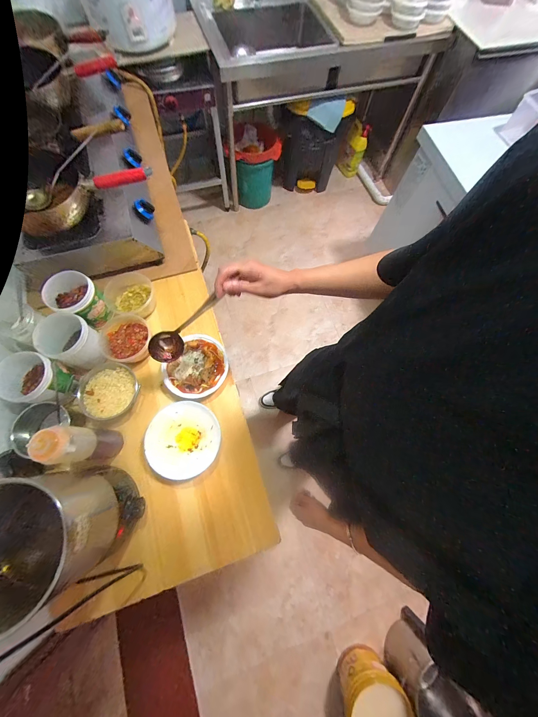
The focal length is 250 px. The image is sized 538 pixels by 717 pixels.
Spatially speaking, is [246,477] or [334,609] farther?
[334,609]

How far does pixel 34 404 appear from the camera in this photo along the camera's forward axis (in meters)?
0.579

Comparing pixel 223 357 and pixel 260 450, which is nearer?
pixel 223 357

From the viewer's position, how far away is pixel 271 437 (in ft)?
4.337

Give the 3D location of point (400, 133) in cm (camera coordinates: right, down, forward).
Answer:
(75.1, -128.7, 145.7)

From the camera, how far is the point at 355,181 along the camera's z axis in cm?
208.5

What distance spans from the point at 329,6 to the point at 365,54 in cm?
25.7

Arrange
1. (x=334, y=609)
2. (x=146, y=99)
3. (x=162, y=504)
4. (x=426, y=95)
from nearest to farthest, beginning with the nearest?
(x=162, y=504) < (x=146, y=99) < (x=334, y=609) < (x=426, y=95)

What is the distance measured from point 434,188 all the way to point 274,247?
100.5 centimetres

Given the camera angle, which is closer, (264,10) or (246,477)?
(246,477)

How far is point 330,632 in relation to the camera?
3.691 ft

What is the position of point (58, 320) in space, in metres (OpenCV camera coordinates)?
(-0.515, -0.093, 0.621)

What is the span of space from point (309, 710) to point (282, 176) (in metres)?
2.917

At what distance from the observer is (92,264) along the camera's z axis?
72.4cm

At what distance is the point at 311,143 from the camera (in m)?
1.630

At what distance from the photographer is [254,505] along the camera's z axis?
634 mm

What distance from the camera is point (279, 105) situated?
142.2 cm

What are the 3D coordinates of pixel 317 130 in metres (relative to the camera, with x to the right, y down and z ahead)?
(0.295, -1.381, 1.542)

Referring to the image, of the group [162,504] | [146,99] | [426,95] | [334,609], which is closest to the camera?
[162,504]

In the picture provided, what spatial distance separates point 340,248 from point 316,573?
6.381ft

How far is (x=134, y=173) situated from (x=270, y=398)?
107.1 cm

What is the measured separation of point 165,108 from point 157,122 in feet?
0.773

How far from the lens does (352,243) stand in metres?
1.801
